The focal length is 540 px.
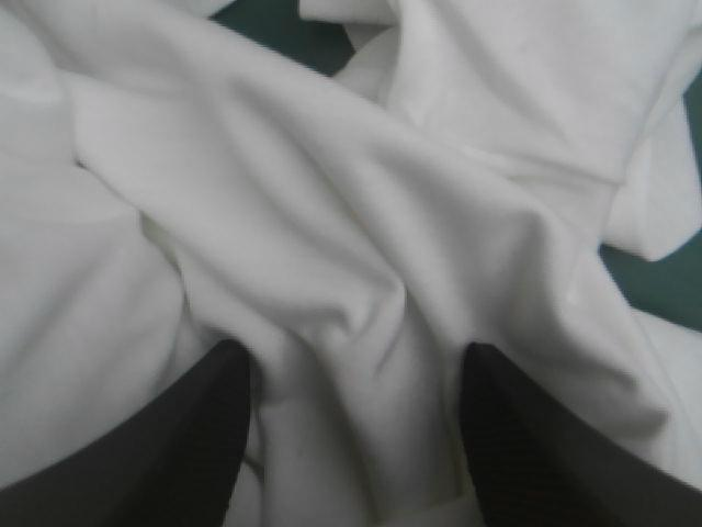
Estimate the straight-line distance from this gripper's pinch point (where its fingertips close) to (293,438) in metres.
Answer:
0.020

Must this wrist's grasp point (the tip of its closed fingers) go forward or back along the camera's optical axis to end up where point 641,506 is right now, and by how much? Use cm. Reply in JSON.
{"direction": "back", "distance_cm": 5.9}

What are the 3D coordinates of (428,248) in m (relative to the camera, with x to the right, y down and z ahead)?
(0.016, 0.002, 0.110)

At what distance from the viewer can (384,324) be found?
11.3 centimetres

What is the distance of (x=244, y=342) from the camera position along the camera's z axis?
0.120 meters

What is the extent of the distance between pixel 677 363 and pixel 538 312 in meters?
0.038

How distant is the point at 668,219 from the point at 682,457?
2.22 inches

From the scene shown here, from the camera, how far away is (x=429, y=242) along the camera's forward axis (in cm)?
11.0

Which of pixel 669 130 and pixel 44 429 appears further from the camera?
pixel 669 130

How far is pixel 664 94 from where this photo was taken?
12.5 cm

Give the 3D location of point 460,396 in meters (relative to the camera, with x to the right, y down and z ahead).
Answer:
(0.024, 0.035, 0.120)

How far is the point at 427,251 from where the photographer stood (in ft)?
0.361

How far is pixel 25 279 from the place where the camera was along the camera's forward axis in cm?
10.1

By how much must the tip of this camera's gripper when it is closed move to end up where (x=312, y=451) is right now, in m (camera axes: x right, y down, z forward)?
(-0.010, 0.016, 0.001)

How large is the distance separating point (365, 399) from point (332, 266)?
0.094 feet

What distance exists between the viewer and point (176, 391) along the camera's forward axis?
3.69 inches

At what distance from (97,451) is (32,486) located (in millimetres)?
10

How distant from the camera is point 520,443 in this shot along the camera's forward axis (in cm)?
8.6

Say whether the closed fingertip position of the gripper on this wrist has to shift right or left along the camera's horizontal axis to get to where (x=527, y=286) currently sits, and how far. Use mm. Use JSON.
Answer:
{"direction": "right", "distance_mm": 34}

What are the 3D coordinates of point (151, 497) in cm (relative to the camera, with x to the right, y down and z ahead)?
(-2.4, 3.2, 6.7)

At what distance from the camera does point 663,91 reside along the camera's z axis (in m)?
0.125

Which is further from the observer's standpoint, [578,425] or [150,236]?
[150,236]

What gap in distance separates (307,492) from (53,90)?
0.103 m

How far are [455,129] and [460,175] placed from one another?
0.45 inches

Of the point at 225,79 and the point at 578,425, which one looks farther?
the point at 225,79
